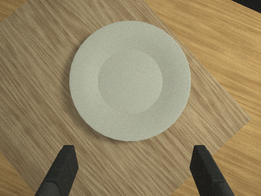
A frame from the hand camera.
(1) Along the tool's pointing axis, how far past the tip is the plate at pixel (130, 81)? Reply in plain English.
Solution: That'd be 18.0 cm.
(2) How far do I shift left or right to line up with the plate at pixel (130, 81)? Reply in plain English.
Solution: Probably 0.5 cm to the left.
